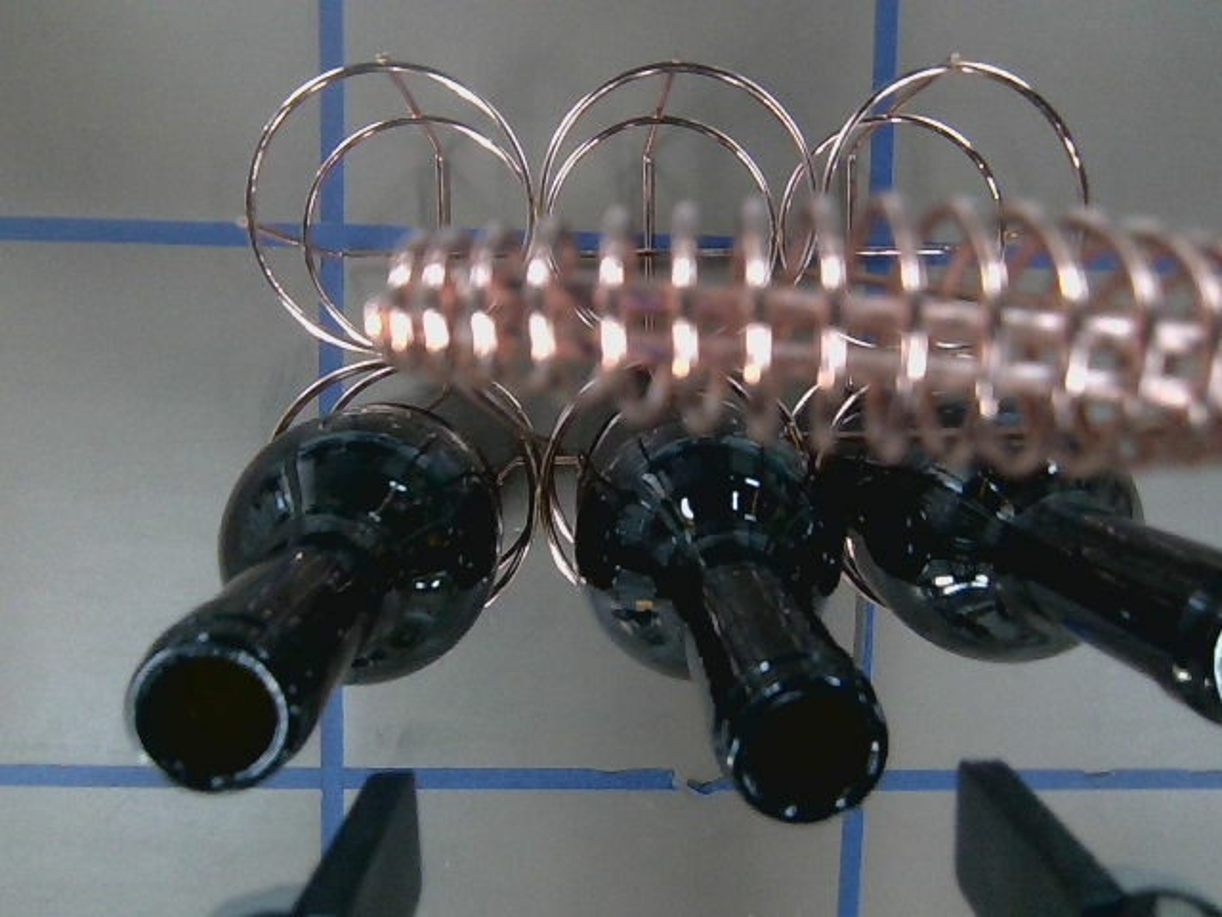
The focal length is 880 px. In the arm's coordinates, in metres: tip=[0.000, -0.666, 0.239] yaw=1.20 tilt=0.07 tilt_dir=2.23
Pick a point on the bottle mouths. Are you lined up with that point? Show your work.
Bottle mouths: pixel (802, 736)
Where the gripper would land: (650, 670)
Error right in the image ≈ 0.018 m
Error up in the image ≈ 0.014 m (measured parallel to the ground, though from here the point appears below the landing spot)
Image right, in the arm's axes = (cos(yaw), sin(yaw)) = (cos(1.20), sin(1.20)) = (0.362, 0.932)
Image up, in the arm's axes = (-sin(yaw), cos(yaw)) = (-0.932, 0.362)
Move = error right * image right + error up * image up = 0.018 * (0.362, 0.932) + 0.014 * (-0.932, 0.362) = (-0.007, 0.022) m
New position = tip + move = (0.000, -0.666) + (-0.007, 0.022) = (-0.007, -0.644) m
Distance to move = sqrt((-0.007)^2 + 0.022^2) = 0.023 m
Lined up (within 0.02 m)? 0.023 >= 0.02, so no
